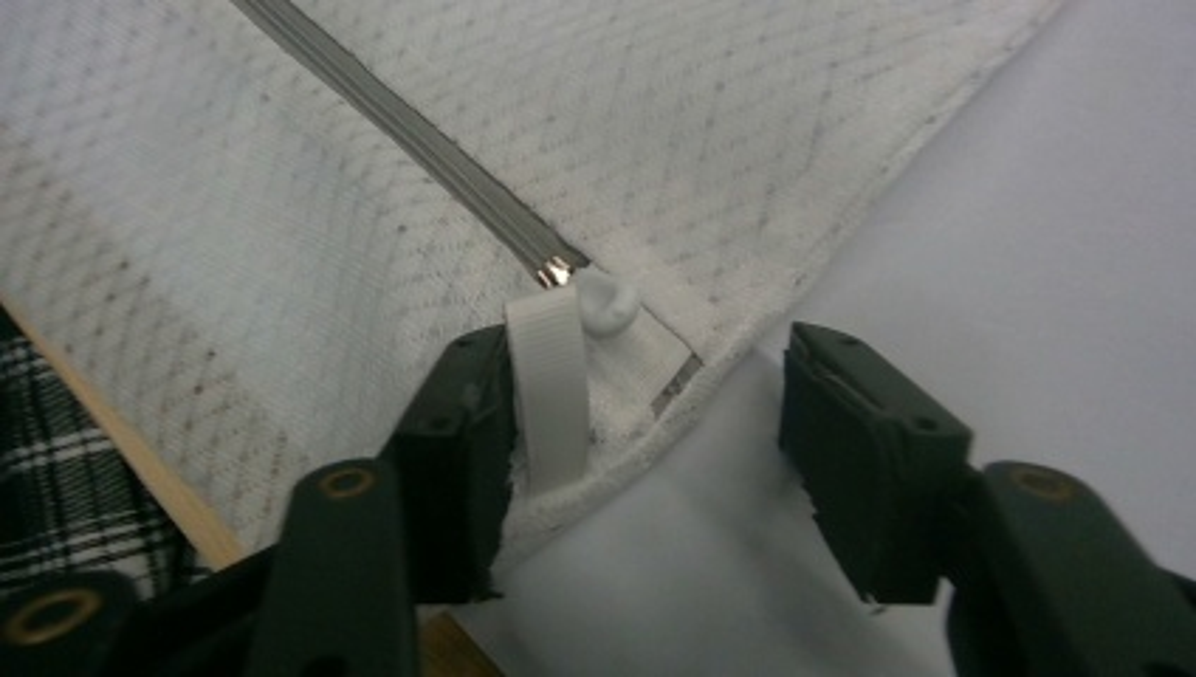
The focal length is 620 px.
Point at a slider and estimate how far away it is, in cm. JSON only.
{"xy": [607, 303], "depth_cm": 10.8}
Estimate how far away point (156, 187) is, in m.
0.142
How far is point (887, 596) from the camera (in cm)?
7.2
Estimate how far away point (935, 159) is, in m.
0.134
